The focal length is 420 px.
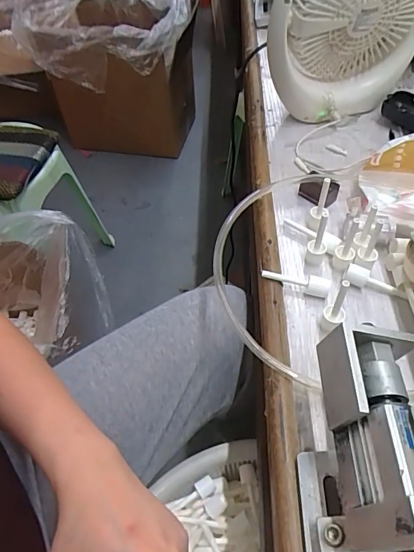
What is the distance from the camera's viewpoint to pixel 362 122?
56.8 cm

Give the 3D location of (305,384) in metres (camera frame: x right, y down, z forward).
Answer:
(0.079, 0.088, 0.336)

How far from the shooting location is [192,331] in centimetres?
43.6

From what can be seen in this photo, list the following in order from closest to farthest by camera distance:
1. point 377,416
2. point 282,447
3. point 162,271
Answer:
1. point 377,416
2. point 282,447
3. point 162,271

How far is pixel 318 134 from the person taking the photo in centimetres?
54.7

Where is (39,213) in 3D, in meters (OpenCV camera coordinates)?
(-0.338, -0.127, 0.839)

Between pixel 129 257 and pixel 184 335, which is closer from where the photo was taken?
pixel 184 335

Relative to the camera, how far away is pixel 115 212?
1.510 metres

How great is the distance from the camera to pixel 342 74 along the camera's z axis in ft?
1.819

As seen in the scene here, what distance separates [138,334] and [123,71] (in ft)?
3.741

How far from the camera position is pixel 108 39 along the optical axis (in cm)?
128.3

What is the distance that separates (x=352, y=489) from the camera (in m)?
0.242

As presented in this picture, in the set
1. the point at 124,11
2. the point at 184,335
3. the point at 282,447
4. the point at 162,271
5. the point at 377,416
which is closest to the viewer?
the point at 377,416

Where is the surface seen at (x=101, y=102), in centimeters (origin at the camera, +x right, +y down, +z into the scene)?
(-37.7, -61.8, 147.5)

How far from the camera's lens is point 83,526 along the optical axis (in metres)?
0.252

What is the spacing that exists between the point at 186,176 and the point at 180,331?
122.7 cm

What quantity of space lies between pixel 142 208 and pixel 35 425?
1284 mm

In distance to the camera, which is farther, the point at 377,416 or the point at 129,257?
the point at 129,257

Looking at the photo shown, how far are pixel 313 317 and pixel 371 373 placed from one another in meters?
0.118

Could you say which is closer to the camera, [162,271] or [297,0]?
[297,0]

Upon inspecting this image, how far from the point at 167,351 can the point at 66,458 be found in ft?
0.520

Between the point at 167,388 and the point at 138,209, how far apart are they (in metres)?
1.187

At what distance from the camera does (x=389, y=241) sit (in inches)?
16.54
